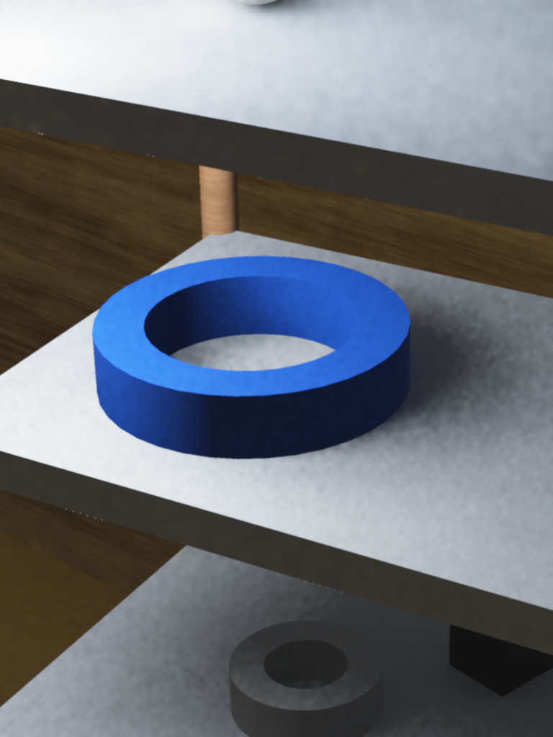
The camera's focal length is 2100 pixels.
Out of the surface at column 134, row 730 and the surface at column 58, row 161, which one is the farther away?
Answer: The surface at column 58, row 161
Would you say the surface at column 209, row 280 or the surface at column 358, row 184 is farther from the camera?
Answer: The surface at column 209, row 280
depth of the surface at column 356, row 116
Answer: 0.605 metres
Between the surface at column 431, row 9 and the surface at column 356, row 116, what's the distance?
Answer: 0.102 metres
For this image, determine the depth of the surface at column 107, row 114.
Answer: 0.627 metres
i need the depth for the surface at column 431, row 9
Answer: 0.691 metres
